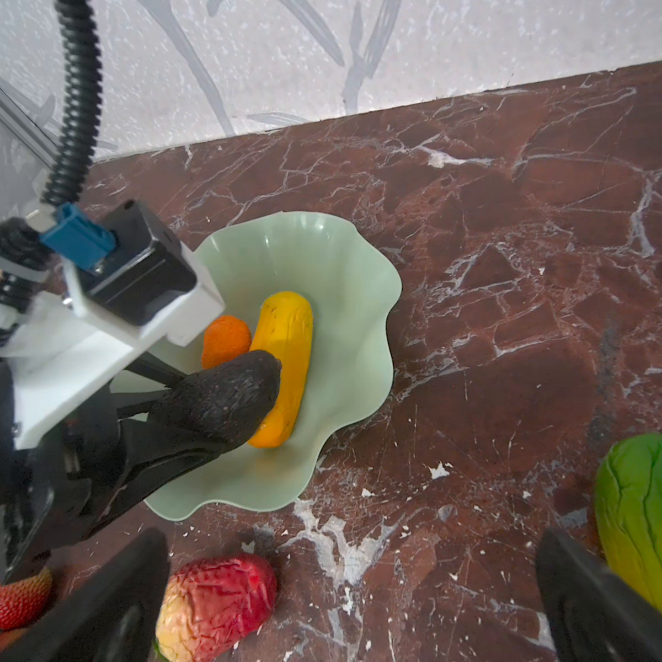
- If the wrist camera rolled 180 degrees about its lens axis, on which side of the red strawberry at (10,605) would the elongated yellow-orange fruit at (282,336) appear, right or left?
- left
- Coming at the small orange ball at (227,336) from the same side as the red strawberry at (10,605): is that the left or right in the camera image?
- left
- Moving the small orange ball at (227,336) the greatest distance sideways to touch a side border, which border, left or right, would it touch?
- right
- Would a sideways shift to the camera's left take the gripper away from or toward the elongated yellow-orange fruit at (282,336)?
- toward
